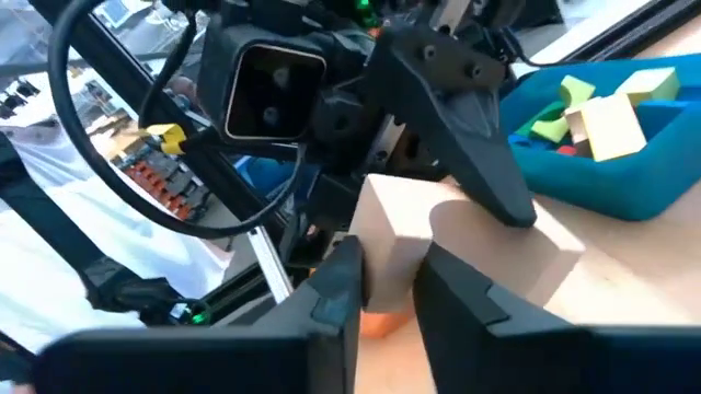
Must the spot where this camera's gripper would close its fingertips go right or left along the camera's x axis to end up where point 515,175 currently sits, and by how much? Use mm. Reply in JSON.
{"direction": "right", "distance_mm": 47}

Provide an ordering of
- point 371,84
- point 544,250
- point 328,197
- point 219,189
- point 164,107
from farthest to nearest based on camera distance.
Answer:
point 219,189 > point 164,107 > point 328,197 > point 371,84 > point 544,250

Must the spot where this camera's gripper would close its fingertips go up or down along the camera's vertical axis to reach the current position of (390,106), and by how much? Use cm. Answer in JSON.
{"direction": "up", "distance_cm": 5.4}

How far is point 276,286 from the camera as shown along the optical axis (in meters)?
0.449

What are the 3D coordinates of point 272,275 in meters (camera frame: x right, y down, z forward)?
(-0.099, 0.102, 0.456)

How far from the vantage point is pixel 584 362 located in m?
0.038

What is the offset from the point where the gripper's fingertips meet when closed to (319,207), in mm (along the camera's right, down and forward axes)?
(-25, -13, 59)

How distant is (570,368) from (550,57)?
0.618m

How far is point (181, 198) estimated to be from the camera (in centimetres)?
418.3

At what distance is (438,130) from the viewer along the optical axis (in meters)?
0.127

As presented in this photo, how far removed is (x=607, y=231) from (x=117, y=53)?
1.660 feet

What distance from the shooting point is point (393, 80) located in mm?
136

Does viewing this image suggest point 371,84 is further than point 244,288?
No

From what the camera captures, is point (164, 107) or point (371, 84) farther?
point (164, 107)

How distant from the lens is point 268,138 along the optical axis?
16.0 centimetres

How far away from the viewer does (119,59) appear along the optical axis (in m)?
0.391

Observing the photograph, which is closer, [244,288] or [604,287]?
[604,287]

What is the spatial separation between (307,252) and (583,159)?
21.1cm

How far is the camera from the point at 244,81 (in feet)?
0.466

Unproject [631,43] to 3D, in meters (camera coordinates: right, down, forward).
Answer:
(0.343, -0.186, 0.428)

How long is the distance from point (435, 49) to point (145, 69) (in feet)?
1.293

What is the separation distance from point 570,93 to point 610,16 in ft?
0.936

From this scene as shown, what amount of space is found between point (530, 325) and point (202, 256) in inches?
121.45

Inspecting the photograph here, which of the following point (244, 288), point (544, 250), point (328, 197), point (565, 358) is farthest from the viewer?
point (244, 288)

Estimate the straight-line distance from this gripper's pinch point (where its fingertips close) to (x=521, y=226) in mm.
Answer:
46

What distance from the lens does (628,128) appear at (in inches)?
9.83

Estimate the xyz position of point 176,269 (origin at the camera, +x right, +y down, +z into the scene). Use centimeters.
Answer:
(-129.5, 55.6, 265.8)
